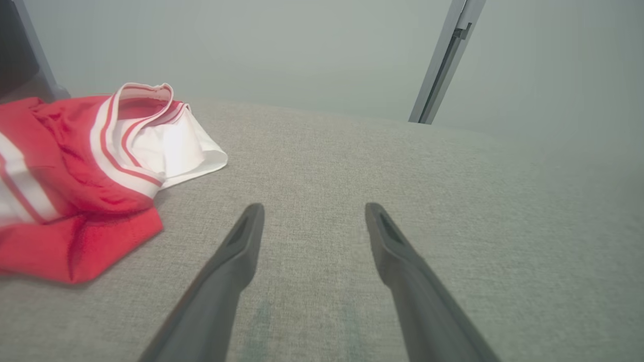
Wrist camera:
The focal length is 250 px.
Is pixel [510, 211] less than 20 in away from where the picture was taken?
Yes.
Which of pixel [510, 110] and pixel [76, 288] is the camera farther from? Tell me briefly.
Out of pixel [510, 110] and pixel [76, 288], the one further from the camera is pixel [510, 110].
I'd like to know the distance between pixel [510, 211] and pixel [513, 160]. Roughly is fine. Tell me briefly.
distance from pixel [510, 211] to pixel [513, 160] is roughly 5 in
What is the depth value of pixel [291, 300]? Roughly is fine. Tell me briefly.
Pixel [291, 300] appears at a camera distance of 6 in.
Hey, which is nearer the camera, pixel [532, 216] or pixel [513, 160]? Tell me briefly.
For pixel [532, 216] versus pixel [513, 160], closer to the camera is pixel [532, 216].
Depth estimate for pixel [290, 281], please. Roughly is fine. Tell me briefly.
Pixel [290, 281] lies at roughly 6 in from the camera.
